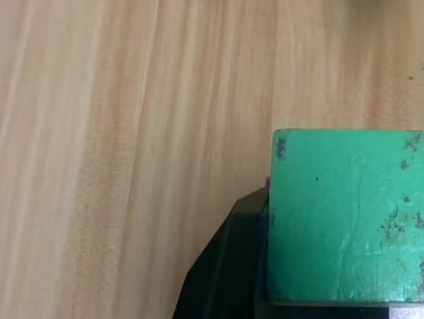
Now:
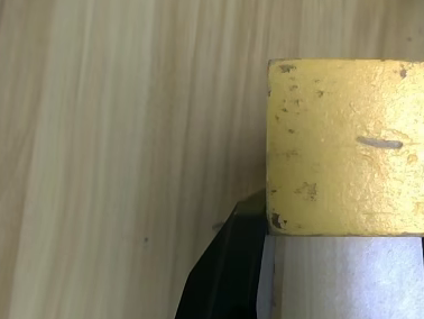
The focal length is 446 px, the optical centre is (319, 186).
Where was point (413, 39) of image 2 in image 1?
[415, 78]
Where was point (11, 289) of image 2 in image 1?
out of view
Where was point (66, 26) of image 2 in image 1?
out of view
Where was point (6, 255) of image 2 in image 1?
out of view
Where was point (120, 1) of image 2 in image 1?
[56, 52]
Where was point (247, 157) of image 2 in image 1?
[207, 235]
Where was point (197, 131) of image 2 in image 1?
[143, 204]
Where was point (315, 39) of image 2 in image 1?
[294, 84]
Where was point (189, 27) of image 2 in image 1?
[137, 77]
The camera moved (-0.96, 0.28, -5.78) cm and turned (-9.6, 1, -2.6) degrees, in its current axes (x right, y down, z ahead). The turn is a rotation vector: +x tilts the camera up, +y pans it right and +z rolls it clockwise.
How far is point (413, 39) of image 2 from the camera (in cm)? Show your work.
Match in image 1: (415, 78)
Lens distortion: small
Without the rotation = (415, 78) rotated by (9.6, -1, 2.6) degrees = (419, 0)
Parallax in y = 0 − 39 = -39 px
Pixels from centre = 0 − 186 = -186 px
Depth = (focal length × move down − pixels from centre × move ahead) ÷ parallax = (446 × 0.28 − (-186) × (-5.78)) ÷ (-39) = (124.88 − 1075.08) ÷ (-39) = -950.2 ÷ (-39) = 24.4 cm
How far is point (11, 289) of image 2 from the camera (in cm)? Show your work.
Match in image 1: out of view, so can't triangulate
Depth ≈ 22.0 cm
